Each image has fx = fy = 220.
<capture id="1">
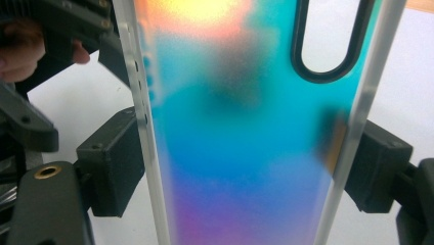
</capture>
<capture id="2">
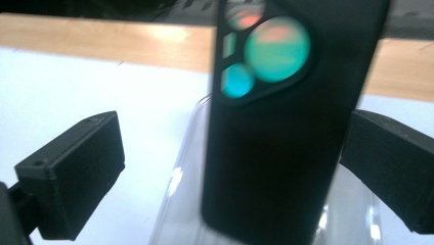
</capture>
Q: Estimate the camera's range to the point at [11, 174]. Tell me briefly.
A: Depth: 0.234 metres.
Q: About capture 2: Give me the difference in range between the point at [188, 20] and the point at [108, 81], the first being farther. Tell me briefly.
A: The point at [188, 20] is farther by 1.196 metres.
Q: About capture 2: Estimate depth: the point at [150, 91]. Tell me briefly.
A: 0.257 metres or so.
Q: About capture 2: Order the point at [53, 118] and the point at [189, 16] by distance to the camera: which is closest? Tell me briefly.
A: The point at [53, 118] is closer.
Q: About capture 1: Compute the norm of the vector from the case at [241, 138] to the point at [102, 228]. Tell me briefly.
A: 0.207 metres
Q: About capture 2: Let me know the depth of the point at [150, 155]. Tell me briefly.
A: Its depth is about 0.216 metres.
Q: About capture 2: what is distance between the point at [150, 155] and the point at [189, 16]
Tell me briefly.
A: Looks like 1.483 metres.
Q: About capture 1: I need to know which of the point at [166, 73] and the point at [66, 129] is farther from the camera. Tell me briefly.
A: The point at [66, 129], it's more distant.
